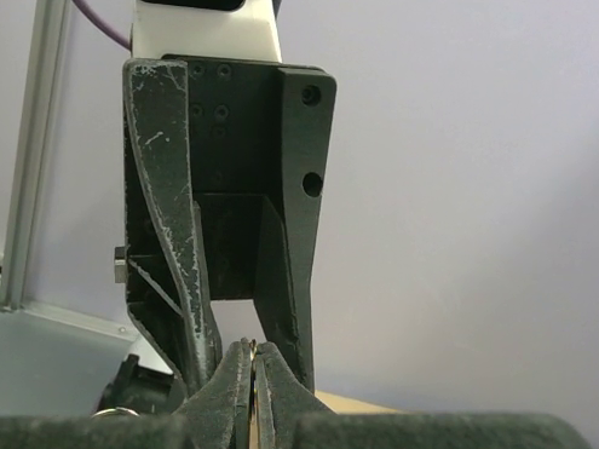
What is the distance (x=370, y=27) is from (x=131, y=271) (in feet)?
1.907

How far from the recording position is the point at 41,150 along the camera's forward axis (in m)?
0.706

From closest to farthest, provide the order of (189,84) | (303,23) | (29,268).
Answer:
(189,84), (303,23), (29,268)

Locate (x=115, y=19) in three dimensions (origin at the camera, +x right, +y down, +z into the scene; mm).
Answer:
(-244, -271, 685)

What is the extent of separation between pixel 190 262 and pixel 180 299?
1.2 centimetres

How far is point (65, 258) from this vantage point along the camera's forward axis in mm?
771

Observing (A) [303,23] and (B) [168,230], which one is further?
(A) [303,23]

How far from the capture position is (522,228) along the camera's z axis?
78.8 cm

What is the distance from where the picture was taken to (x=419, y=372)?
2.795ft

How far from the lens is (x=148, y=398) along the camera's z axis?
0.484 m

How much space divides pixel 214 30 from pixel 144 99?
4.4cm

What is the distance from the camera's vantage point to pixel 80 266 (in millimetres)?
776

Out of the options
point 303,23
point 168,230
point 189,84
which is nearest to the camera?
point 168,230

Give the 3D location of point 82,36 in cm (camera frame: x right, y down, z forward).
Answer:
(-28.7, -24.8, 67.9)

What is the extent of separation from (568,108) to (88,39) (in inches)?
25.52

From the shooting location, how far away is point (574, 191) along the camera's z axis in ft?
2.539

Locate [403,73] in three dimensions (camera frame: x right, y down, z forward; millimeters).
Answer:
(136, -200, 714)

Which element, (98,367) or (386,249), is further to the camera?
(386,249)

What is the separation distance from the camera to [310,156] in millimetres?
195

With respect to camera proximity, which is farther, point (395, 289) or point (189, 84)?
point (395, 289)

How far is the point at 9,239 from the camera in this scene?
28.72 inches

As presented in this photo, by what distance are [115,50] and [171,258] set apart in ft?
1.989
